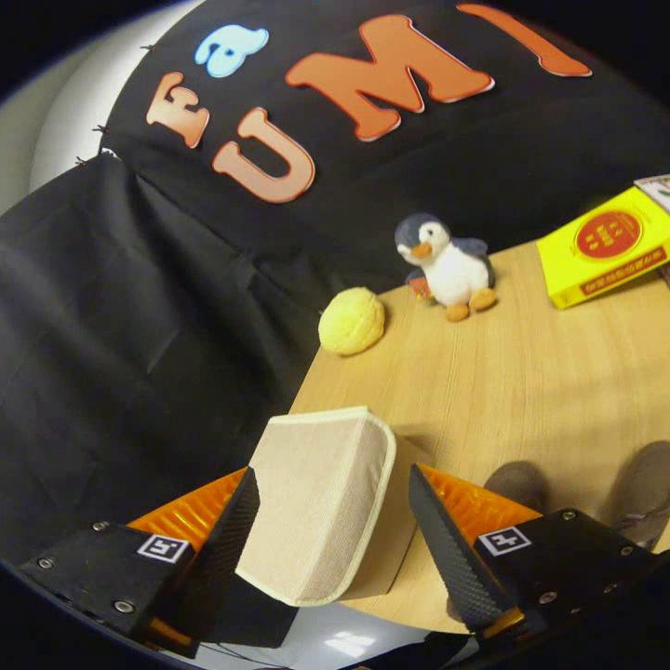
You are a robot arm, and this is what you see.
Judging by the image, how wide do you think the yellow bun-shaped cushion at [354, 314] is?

14.7 cm

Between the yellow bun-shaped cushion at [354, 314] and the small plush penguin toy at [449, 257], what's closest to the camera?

the small plush penguin toy

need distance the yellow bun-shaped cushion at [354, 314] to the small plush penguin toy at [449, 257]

25.5 cm

